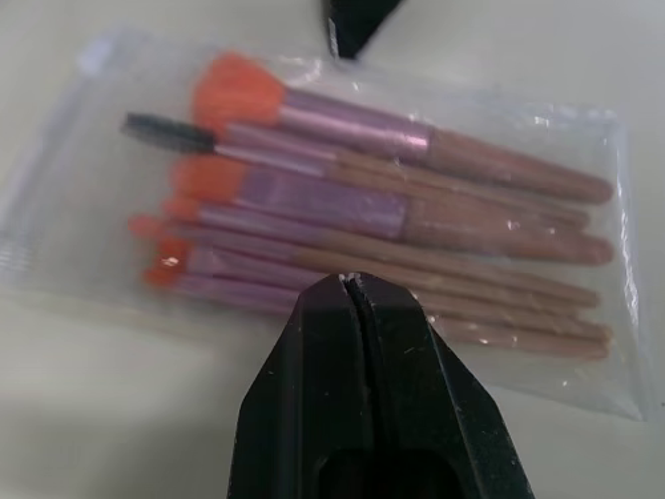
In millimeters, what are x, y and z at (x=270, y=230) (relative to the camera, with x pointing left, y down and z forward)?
(14, -4, 117)

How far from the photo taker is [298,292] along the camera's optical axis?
11.2 cm

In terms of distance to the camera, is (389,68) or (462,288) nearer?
(462,288)

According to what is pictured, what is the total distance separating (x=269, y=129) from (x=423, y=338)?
78 millimetres

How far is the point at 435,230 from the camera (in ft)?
0.399

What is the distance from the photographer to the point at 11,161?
0.401 feet

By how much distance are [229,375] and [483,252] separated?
62 millimetres

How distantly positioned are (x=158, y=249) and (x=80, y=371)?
0.098 ft

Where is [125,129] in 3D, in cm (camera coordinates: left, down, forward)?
(5.3, -3.1, 13.1)

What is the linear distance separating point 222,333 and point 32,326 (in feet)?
0.127

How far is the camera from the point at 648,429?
107 millimetres

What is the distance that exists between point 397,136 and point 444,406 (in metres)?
0.087

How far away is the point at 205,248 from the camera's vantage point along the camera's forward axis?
0.374 feet

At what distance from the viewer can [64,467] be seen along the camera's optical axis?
0.302ft

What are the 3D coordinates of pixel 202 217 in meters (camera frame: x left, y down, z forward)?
(0.029, -0.007, 0.117)

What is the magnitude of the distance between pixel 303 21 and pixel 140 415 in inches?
4.84

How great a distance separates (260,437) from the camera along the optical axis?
0.197 feet

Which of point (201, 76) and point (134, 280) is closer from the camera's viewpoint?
point (134, 280)

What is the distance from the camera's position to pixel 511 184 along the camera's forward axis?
132 millimetres

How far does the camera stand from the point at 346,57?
0.151 m
